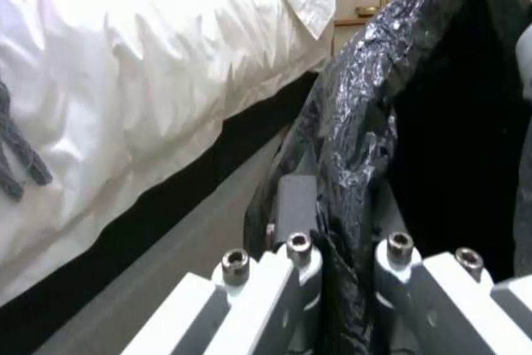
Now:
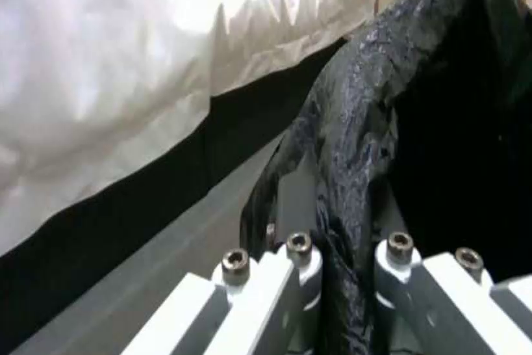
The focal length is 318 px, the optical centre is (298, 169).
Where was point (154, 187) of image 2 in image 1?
[188, 181]
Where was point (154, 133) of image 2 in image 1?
[194, 144]
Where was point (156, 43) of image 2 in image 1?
[197, 90]
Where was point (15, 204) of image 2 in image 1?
[130, 184]
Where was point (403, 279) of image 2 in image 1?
on the gripper
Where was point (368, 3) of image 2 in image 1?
[326, 44]
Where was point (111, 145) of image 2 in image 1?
[174, 151]
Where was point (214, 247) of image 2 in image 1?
[224, 223]
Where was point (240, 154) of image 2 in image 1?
[237, 161]
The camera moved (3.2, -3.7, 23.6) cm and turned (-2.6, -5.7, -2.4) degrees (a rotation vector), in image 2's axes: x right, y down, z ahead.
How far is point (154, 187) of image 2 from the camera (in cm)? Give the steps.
In image 1: (188, 181)
Lens distortion: small
With the camera's turn undone = (188, 181) rotated by (2.6, 5.7, 2.4) degrees = (222, 163)
Parallax in x = 222 − 154 = 68 px
Pixels from centre = 222 − 298 = -76 px
Depth = (focal length × move right − pixels from centre × move ahead) / parallax = (318 × 3.2 − (-76) × 23.6) / 68 = (1017.6 − (-1793.6)) / 68 = 2811.2 / 68 = 41.3 cm
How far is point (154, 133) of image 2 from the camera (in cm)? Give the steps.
In image 1: (194, 144)
Lens distortion: small, but non-square pixels can throw off triangulation
Depth by eye ≈ 35.1 cm
